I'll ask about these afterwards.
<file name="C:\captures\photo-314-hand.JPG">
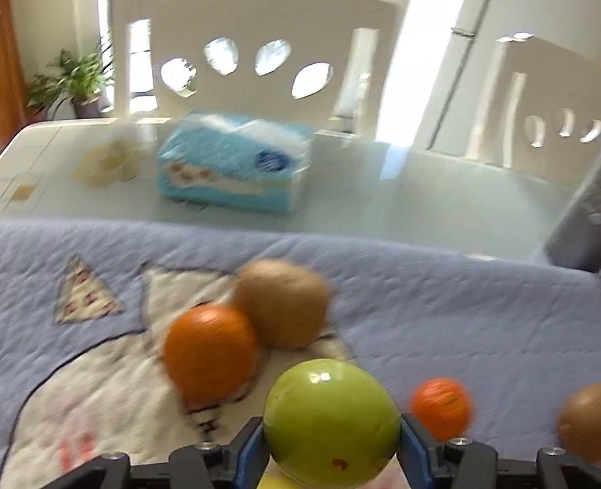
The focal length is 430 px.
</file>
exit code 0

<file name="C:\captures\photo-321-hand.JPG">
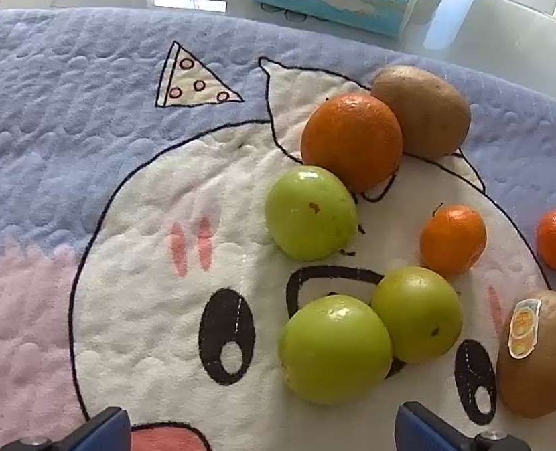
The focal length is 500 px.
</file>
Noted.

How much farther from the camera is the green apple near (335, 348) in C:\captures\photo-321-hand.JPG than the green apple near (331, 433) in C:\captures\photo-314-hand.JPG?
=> 0.09 m
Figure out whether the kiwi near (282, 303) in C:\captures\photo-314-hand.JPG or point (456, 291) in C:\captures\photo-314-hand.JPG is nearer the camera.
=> the kiwi near (282, 303) in C:\captures\photo-314-hand.JPG
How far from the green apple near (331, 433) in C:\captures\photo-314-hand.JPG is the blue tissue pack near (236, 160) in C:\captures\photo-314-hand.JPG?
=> ~0.30 m
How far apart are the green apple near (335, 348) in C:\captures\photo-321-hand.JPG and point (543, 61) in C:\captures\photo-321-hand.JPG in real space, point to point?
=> ~0.41 m
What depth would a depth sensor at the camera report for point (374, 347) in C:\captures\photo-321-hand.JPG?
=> ~0.21 m
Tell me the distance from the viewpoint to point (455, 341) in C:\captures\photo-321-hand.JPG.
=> ~0.23 m
